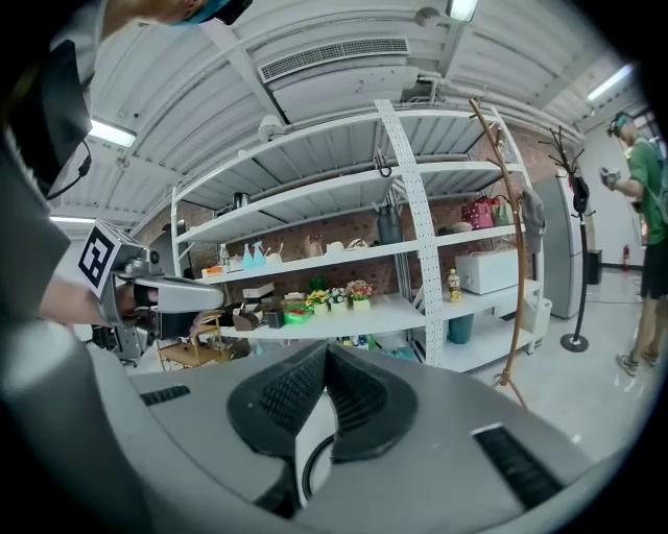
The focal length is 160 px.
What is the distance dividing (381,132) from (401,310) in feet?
4.278

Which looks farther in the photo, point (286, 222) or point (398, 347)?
point (286, 222)

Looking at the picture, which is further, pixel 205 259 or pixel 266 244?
pixel 205 259

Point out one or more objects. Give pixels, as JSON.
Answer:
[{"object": "black hose", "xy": [306, 472]}]

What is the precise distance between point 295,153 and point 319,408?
74.66 inches

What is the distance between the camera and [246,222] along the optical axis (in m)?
1.170

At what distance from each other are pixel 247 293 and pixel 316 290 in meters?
0.669

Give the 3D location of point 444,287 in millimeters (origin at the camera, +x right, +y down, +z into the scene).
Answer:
(969, 164, 1185)

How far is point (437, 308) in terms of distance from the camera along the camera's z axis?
0.770 meters

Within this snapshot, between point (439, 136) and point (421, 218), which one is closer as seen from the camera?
point (421, 218)

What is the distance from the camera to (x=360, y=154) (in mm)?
1191

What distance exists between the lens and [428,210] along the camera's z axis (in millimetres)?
749

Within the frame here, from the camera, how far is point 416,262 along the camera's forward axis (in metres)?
1.373

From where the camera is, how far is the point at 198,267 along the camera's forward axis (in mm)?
1883

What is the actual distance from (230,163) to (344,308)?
54.64 inches

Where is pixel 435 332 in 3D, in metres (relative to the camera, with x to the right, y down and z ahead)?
(0.603, 0.369, 0.779)

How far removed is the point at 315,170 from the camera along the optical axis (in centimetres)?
135.4

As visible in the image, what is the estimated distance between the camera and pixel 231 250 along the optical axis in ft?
5.687
